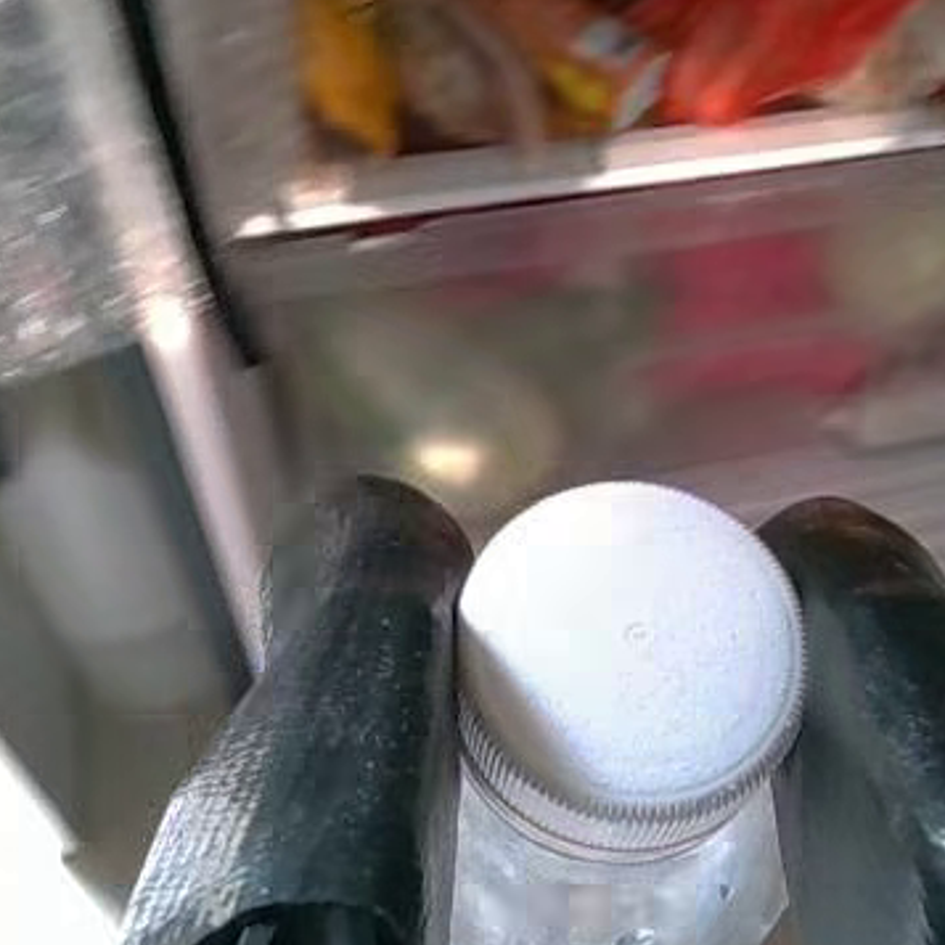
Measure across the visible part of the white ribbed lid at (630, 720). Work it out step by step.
Physical size ≈ 2.9 cm
Endpoints: (630, 483), (630, 851)
Apparent size = 851 - 483 = 368 px
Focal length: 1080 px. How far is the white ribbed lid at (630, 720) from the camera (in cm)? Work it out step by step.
Depth = focal length · physical size / apparent size = 1080 · 2.9 / 368 = 8.5 cm
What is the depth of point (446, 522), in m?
0.095
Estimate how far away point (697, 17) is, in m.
0.503
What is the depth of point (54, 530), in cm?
55.3
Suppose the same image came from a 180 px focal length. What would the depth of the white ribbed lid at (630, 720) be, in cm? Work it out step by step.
Depth = focal length · physical size / apparent size = 180 · 2.9 / 368 = 1.4 cm
